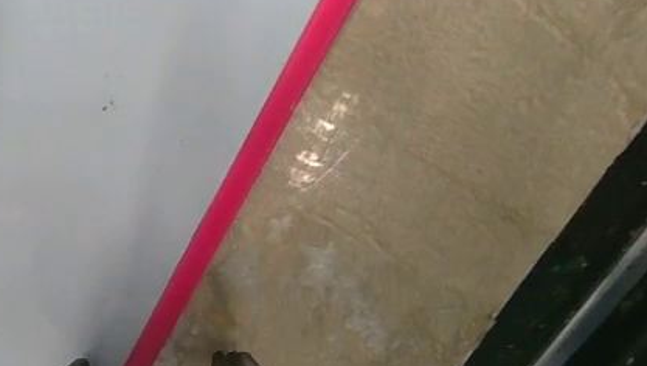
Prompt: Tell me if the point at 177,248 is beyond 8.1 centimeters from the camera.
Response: Yes.

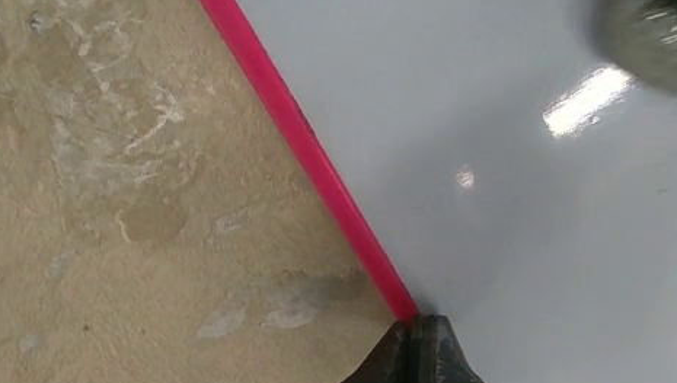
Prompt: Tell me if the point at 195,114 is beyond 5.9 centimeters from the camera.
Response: Yes.

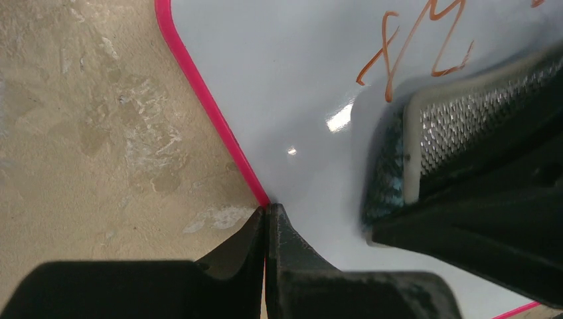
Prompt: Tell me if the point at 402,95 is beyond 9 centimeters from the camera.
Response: Yes.

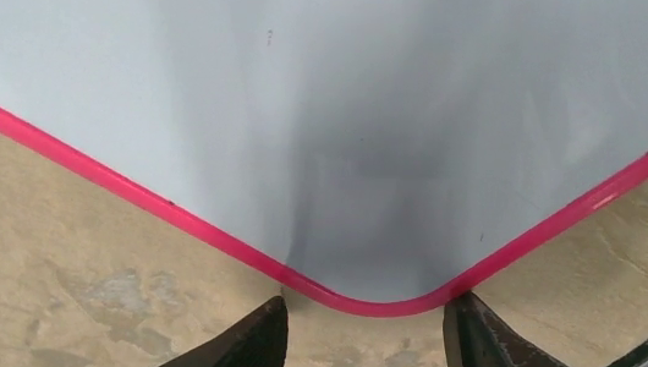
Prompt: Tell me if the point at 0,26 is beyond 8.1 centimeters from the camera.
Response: Yes.

